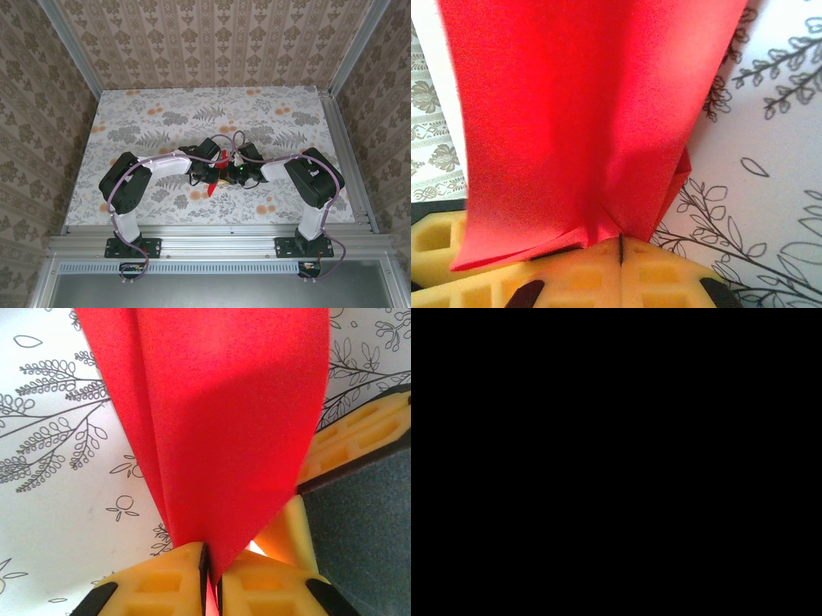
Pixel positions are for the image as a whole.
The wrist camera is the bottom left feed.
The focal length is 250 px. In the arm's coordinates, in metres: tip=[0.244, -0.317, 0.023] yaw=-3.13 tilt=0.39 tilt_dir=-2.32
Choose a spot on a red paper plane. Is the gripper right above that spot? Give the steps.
Red paper plane: at (218, 404)
Spot straight below the gripper: (212, 553)
Gap right in the picture ≈ 0.002 m
Gap up in the picture ≈ 0.054 m
Picture right, in the arm's axes = (cos(yaw), sin(yaw)) = (cos(-3.13), sin(-3.13)) = (-1.000, -0.012)
Picture up, in the arm's axes = (-sin(yaw), cos(yaw)) = (0.012, -1.000)
Move = gap right * picture right + gap up * picture up = 0.002 * (-1.000, -0.012) + 0.054 * (0.012, -1.000) = (-0.001, -0.054) m
New position = tip + move = (0.244, -0.317) + (-0.001, -0.054) = (0.243, -0.371) m
Distance to move = sqrt((-0.001)^2 + (-0.054)^2) = 0.054 m
Lined up (within 0.02 m)? 0.054 >= 0.02, so no
